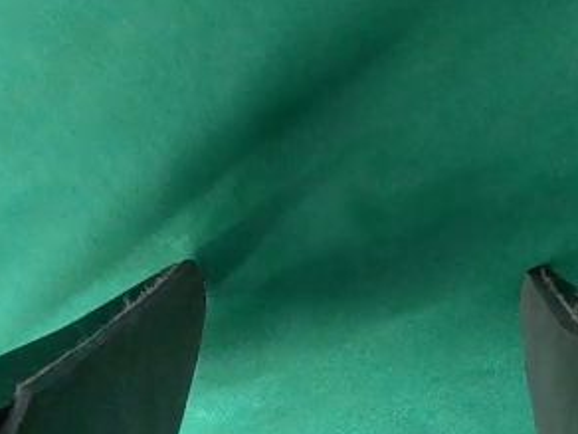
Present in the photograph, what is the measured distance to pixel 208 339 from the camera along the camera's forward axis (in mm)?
167

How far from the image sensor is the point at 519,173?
13.1 centimetres

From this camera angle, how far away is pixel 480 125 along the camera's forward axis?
12.7 cm

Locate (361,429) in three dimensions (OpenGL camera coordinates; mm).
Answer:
(17, -48, -177)

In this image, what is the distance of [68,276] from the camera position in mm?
162

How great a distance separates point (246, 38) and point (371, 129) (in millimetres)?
25

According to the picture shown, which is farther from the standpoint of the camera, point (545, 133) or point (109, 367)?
point (545, 133)

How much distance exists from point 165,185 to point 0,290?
47mm

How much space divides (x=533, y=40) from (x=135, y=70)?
2.54 inches

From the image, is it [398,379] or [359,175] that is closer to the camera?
[359,175]

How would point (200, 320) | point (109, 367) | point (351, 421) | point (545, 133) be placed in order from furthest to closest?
point (351, 421), point (200, 320), point (545, 133), point (109, 367)

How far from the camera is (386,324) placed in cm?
15.7

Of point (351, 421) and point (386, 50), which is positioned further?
point (351, 421)

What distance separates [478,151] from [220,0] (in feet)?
0.16

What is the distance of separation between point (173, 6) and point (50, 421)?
6.5 cm

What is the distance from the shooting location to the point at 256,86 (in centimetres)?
12.9

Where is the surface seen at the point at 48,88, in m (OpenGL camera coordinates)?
(-0.040, 0.022, -0.136)

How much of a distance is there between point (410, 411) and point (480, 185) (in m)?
0.06

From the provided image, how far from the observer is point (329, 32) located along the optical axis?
12.1 centimetres

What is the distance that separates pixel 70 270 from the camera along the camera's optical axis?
0.16m

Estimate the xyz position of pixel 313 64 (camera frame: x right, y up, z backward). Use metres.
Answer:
(0.004, 0.025, -0.125)

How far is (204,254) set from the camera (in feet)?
0.50

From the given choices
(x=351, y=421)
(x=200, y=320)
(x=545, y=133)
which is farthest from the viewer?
(x=351, y=421)
